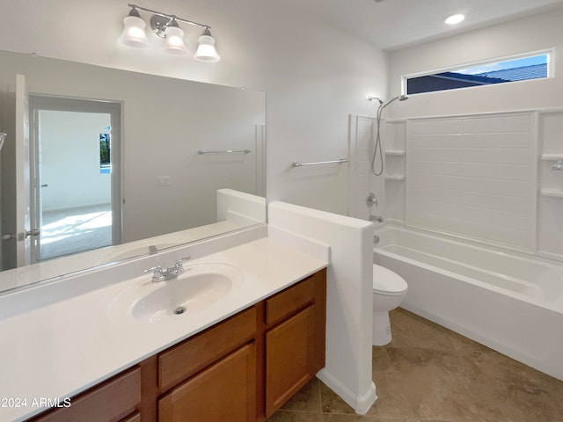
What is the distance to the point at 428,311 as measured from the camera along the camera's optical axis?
2.49 m

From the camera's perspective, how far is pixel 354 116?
288 centimetres

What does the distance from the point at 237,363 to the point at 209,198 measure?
0.96 metres

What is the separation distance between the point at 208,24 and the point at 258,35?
38cm

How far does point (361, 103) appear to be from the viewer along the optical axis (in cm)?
296

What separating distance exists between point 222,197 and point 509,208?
2.59m

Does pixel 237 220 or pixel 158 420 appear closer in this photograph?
pixel 158 420

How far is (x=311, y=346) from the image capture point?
1.65m

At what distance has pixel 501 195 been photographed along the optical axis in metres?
2.71

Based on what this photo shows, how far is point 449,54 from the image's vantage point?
2891 millimetres

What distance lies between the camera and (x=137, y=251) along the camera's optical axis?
59.8 inches

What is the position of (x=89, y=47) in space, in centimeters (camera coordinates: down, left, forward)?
(-74, 87, 132)

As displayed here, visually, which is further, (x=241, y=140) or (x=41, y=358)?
(x=241, y=140)

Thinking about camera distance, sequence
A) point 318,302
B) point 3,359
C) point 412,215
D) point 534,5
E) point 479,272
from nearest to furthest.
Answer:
point 3,359 < point 318,302 < point 534,5 < point 479,272 < point 412,215

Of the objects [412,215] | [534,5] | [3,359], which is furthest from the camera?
[412,215]

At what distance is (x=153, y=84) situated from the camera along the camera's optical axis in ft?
4.96

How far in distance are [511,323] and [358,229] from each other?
1.43 m

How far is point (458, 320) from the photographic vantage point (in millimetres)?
2301

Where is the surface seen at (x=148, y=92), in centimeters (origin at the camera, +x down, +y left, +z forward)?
(-61, 68, 150)

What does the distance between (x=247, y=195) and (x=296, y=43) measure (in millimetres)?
1237

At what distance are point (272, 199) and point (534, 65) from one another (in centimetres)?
252

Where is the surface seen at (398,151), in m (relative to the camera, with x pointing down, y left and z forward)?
(-0.68, -1.35, 3.37)

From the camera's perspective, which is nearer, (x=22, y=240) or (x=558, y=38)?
(x=22, y=240)
